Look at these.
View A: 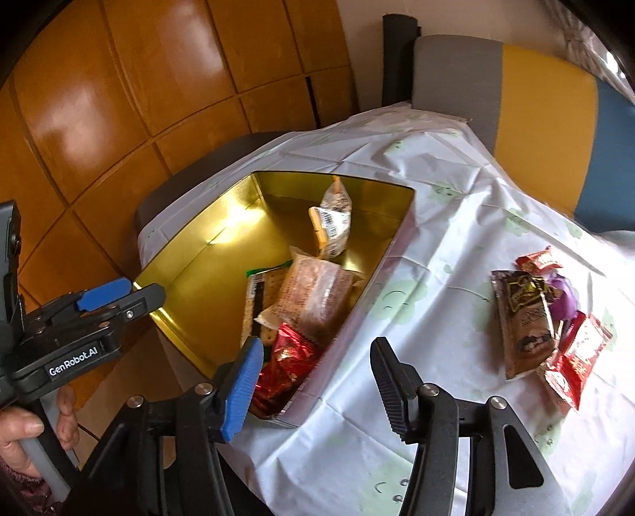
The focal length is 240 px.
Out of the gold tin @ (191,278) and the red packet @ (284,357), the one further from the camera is the gold tin.
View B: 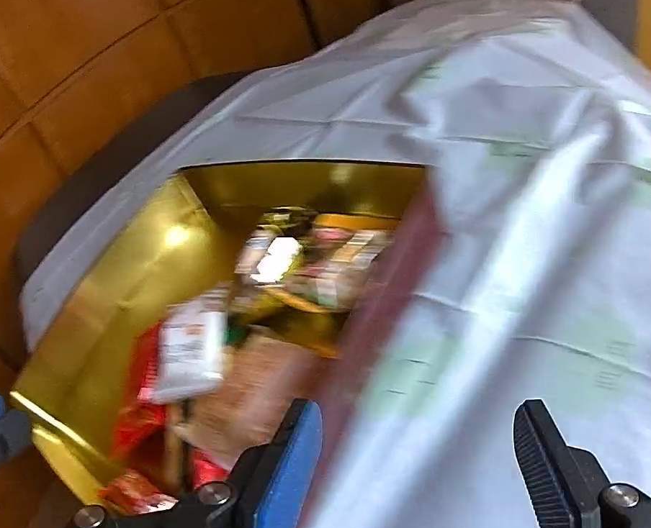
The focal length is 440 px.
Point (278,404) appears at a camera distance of 20.6 cm.
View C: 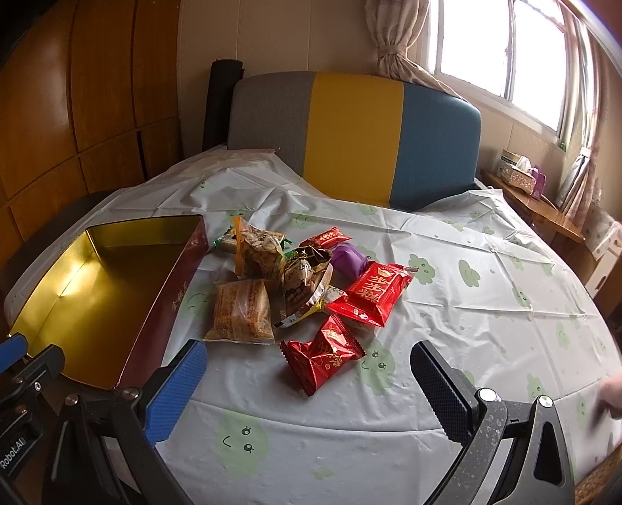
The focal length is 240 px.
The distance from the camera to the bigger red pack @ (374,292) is 25.6 cm.
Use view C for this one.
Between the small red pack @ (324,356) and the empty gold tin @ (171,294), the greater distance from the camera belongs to the empty gold tin.
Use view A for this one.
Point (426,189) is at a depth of 32.5 cm.
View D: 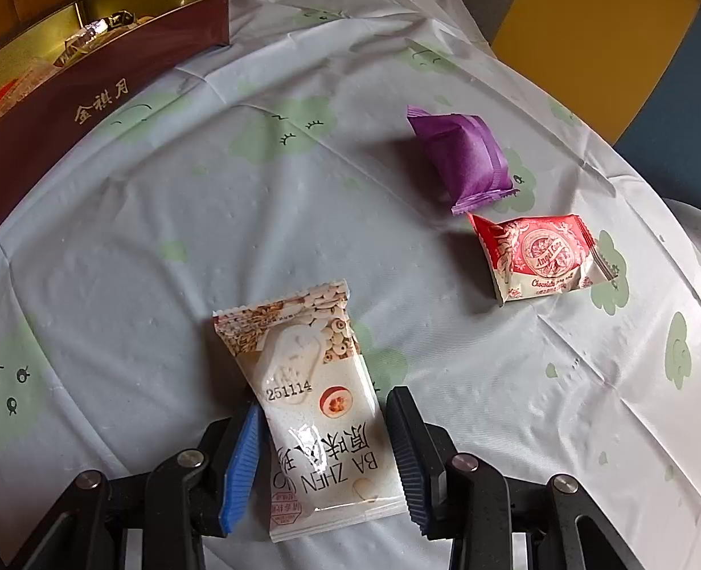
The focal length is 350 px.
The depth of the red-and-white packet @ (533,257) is 15.2 cm.
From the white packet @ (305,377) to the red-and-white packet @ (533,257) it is 11.9 cm.
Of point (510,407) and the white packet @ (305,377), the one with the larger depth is point (510,407).
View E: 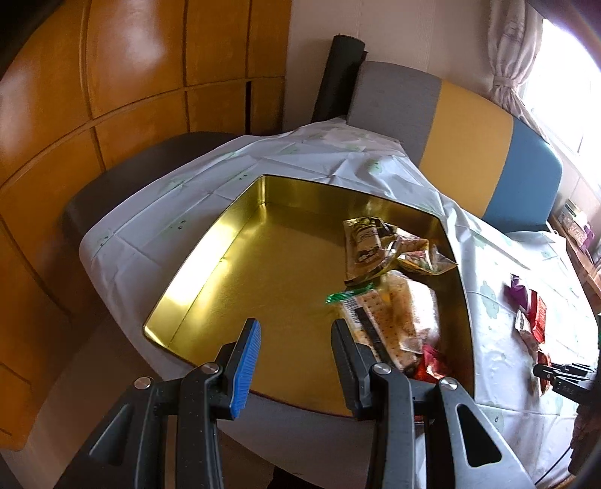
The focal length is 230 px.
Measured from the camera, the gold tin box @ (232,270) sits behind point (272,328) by 4.3 cm.
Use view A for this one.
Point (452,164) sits 36.2 cm from the camera.
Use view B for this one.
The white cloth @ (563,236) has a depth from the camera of 25.9 cm.
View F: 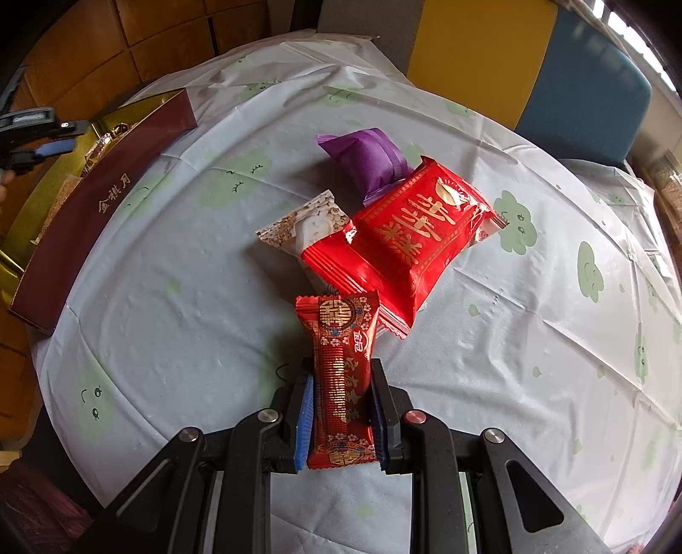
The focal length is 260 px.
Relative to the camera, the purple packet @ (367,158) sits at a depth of 14.5 cm.
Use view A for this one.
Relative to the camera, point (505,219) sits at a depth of 25.6 cm.
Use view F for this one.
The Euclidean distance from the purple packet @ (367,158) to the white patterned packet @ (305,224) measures 5.9 cm.
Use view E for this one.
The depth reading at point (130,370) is 18.7 cm.
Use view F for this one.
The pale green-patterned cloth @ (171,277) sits 13.7 cm from the camera.
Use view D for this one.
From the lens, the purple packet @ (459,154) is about 15.7 cm away.
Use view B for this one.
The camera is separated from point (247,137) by 52.3 cm.
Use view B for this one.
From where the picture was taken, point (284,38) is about 111.0 cm away.
